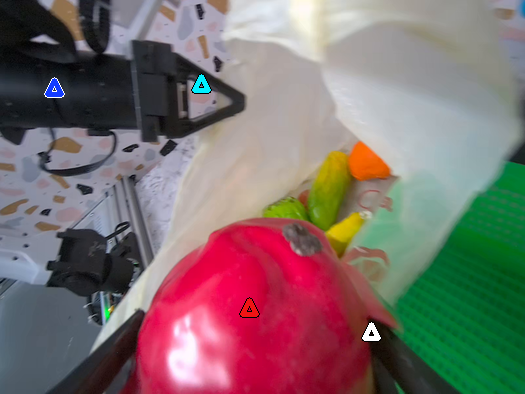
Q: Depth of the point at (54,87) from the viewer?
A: 5.8 inches.
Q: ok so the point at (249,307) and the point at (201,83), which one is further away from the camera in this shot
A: The point at (201,83).
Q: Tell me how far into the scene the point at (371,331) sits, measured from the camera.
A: 3.3 inches.
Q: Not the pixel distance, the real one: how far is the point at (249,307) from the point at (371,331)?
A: 2.0 inches.
